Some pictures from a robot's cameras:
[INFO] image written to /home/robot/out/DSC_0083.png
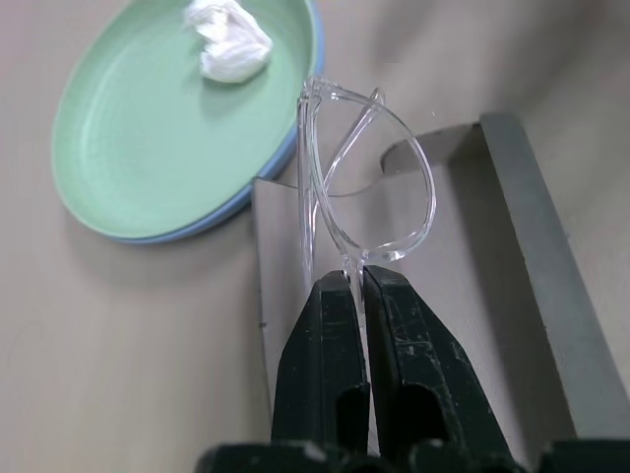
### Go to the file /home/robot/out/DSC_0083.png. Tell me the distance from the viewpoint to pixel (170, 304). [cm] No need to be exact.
~21 cm

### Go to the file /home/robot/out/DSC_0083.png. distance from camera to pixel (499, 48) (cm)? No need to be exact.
~19 cm

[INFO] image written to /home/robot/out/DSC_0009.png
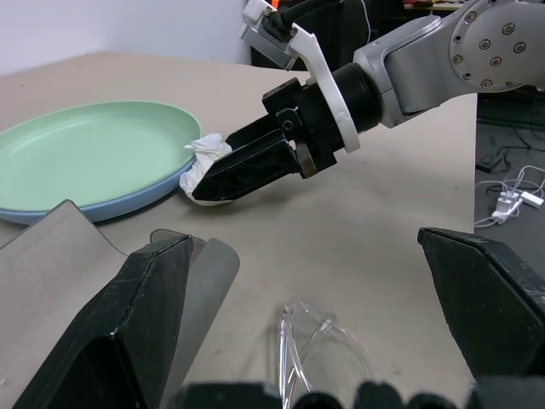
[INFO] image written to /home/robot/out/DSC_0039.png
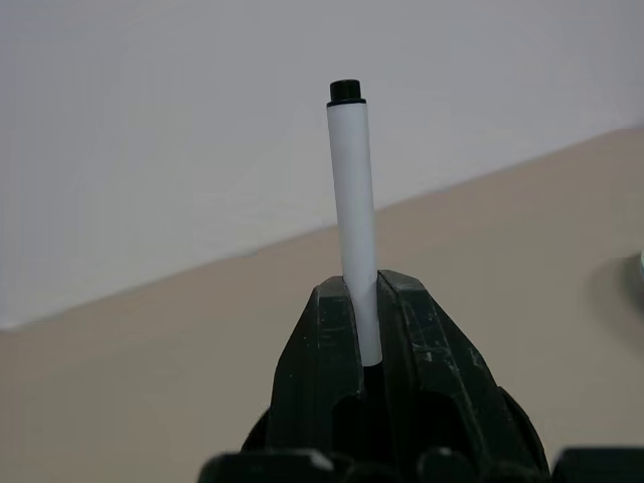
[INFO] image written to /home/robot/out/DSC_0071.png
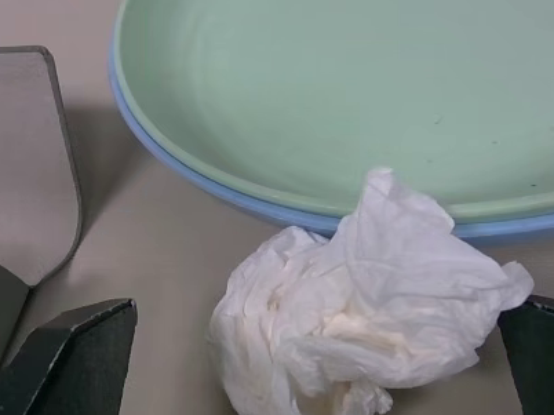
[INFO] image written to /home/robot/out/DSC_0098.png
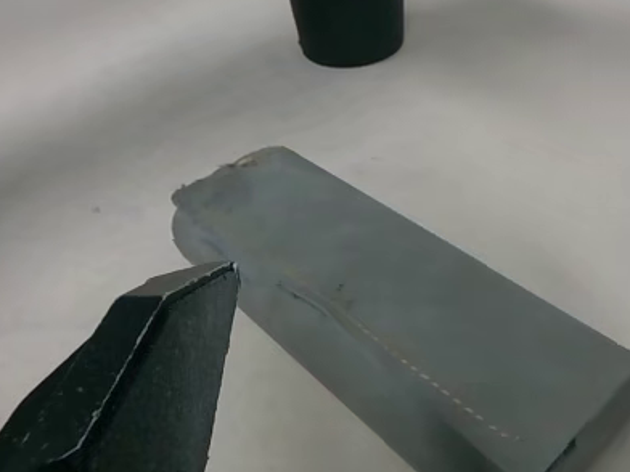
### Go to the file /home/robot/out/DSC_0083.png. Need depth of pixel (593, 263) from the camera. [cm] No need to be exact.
~15 cm

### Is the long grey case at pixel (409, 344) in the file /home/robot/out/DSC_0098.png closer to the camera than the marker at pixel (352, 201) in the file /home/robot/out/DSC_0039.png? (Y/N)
N

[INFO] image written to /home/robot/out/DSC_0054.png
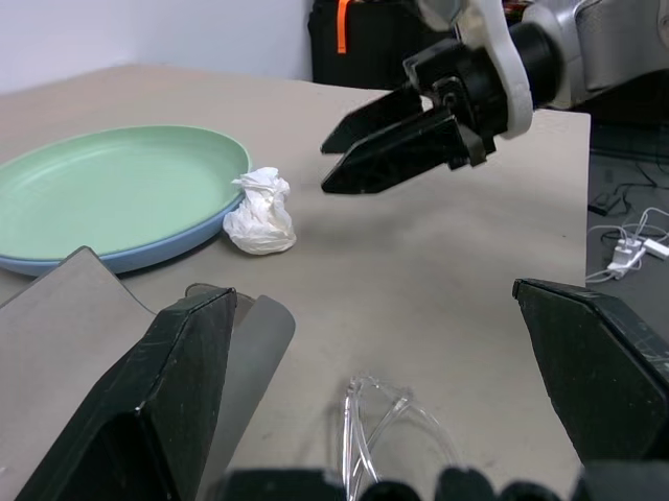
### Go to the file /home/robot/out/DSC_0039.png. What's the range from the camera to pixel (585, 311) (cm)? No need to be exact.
~31 cm

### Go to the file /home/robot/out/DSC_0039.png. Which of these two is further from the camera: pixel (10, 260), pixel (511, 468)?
Pixel (10, 260)

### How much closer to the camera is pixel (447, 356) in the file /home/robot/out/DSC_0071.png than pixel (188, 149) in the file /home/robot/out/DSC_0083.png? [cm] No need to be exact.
15 cm

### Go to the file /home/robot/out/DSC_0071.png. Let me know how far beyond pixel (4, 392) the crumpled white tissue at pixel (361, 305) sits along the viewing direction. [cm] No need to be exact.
~3 cm

